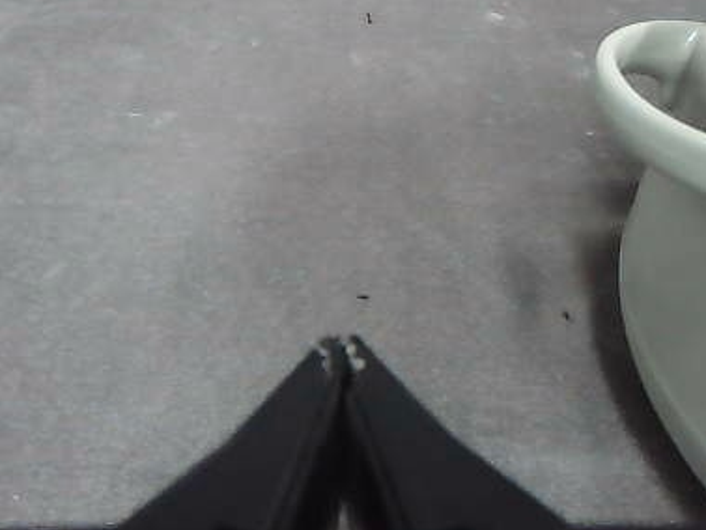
Estimate, in the real 3D scene, the distance from point [619, 131] to point [19, 84].
[A] 207 mm
[B] 328 mm
Answer: [B] 328 mm
Where along the depth axis is point [619, 127], counting from the camera?
[A] 185 mm
[B] 101 mm
Answer: [A] 185 mm
Is point [598, 418] further back in the scene than point [396, 213]?
[A] Yes
[B] No
Answer: [B] No
What's the depth to point [619, 131]?
[A] 186 mm
[B] 348 mm
Answer: [A] 186 mm
